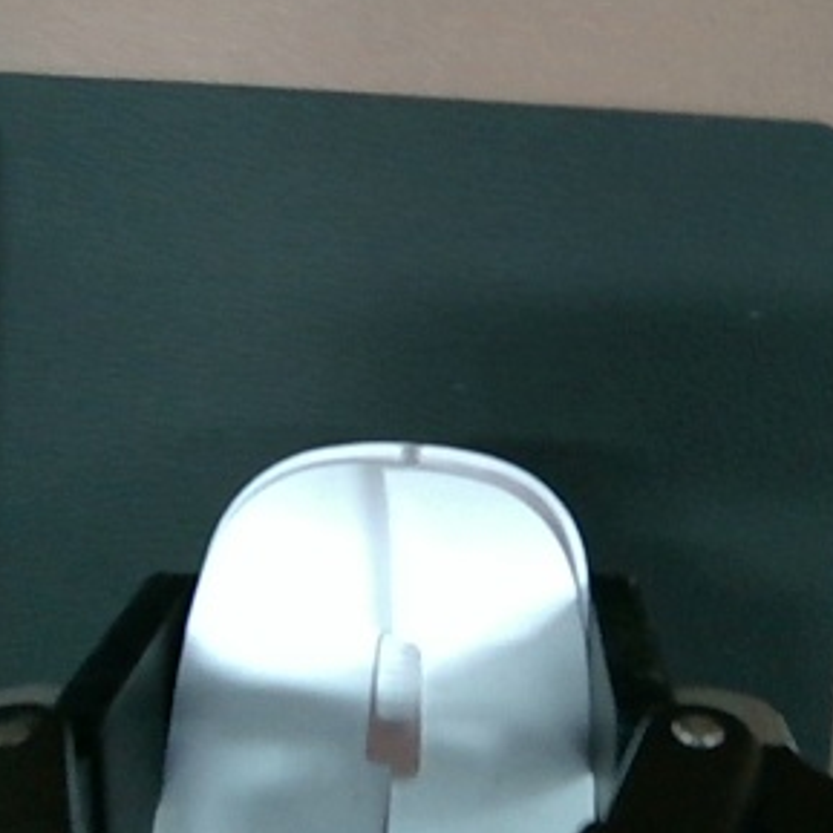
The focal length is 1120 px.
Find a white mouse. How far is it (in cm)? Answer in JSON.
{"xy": [387, 730], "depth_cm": 12.8}
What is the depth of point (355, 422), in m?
0.188
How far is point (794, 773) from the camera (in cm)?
11.7
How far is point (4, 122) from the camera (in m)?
0.193
